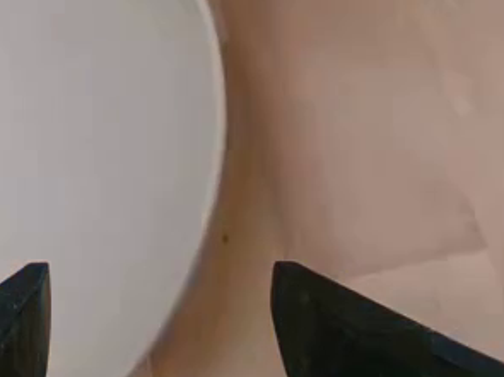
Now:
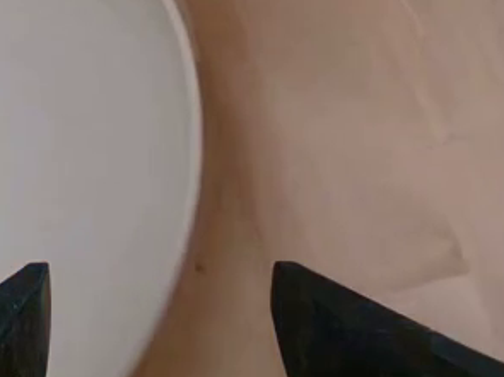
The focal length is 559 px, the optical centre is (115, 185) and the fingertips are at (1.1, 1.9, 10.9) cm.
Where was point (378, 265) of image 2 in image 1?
[396, 237]
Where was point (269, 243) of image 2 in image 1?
[290, 215]
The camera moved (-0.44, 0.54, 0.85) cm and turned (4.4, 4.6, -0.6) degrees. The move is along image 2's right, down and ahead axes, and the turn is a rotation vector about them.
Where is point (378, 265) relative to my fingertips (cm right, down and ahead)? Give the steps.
Match in image 1: (396, 237)
Lens distortion: small
With the camera's turn undone = (396, 237) rotated by (-4.4, -4.6, 0.6) degrees = (344, 281)
Parallax in x = 344 - 378 = -34 px
Pixels from centre = 344 - 115 = 229 px
Depth = (focal length × move right - pixels from centre × move ahead) / parallax = (559 × (-0.44) - 229 × 0.85) / (-34) = (-245.96 - 194.65) / (-34) = -440.61 / (-34) = 13.0 cm
Right of the camera = (x - centre x) × depth / focal length = (378 - 115) × 13.0 / 559 = 6.1 cm
Down from the camera = (y - centre y) × depth / focal length = (265 - 185) × 13.0 / 559 = 1.9 cm
From the fingertips = (right, down, depth) - fingertips = (6.1, 1.9, 13.0) - (1.1, 1.9, 10.9) = (5.0, 0.0, 2.1) cm
Between the fingers? no
